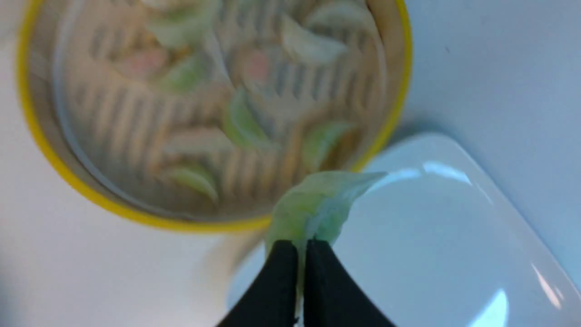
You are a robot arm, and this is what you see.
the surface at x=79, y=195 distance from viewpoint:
0.313m
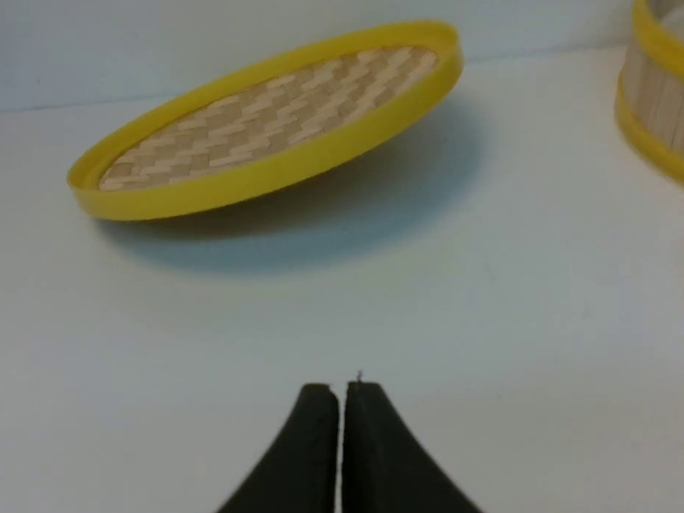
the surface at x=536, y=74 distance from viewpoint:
0.553m
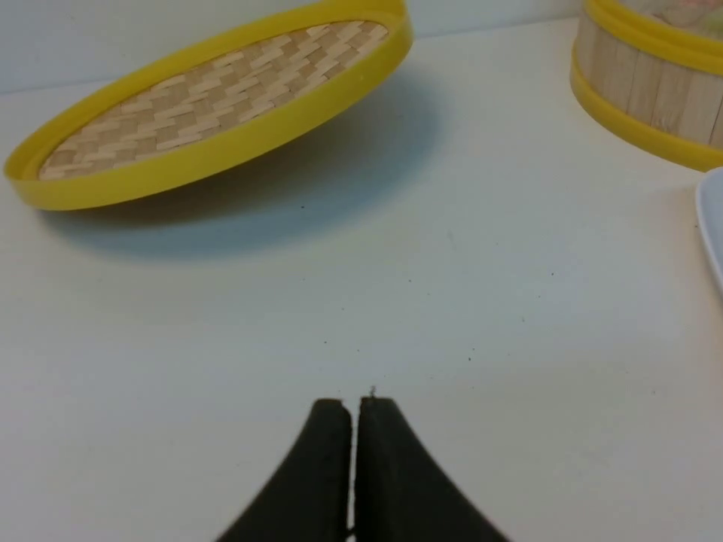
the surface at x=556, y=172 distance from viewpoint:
0.408m
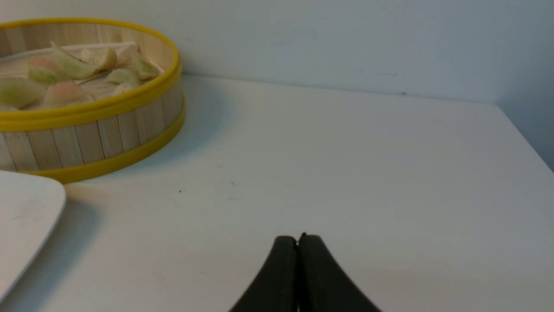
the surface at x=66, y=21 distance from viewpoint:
0.504m
